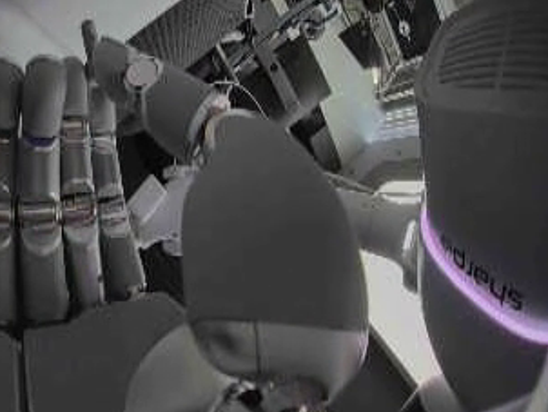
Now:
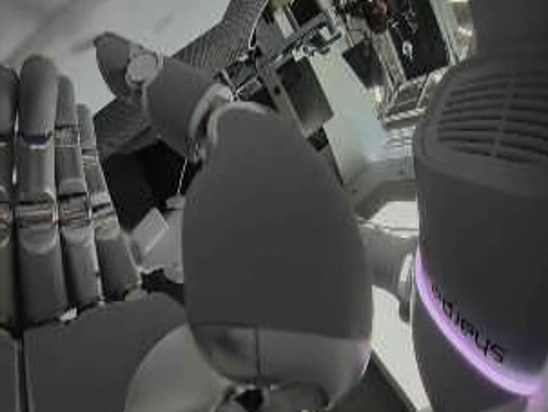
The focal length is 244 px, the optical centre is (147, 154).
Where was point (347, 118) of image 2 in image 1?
[344, 99]
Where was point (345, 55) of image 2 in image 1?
[342, 35]
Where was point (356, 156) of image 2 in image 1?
[354, 138]
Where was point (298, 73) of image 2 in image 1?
[295, 52]
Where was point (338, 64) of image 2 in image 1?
[335, 44]
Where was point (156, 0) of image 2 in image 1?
out of view
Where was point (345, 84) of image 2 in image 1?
[343, 64]
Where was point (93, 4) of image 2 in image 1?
out of view
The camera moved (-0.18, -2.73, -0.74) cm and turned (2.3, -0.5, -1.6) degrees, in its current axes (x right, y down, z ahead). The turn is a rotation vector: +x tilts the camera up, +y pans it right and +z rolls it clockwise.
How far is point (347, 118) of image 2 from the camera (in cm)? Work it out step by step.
In image 1: (344, 99)
Lens distortion: too large to triangulate
Depth by eye ≈ 264.9 cm
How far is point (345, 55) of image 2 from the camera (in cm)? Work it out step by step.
In image 1: (342, 35)
Lens distortion: too large to triangulate
Depth by eye ≈ 221.5 cm
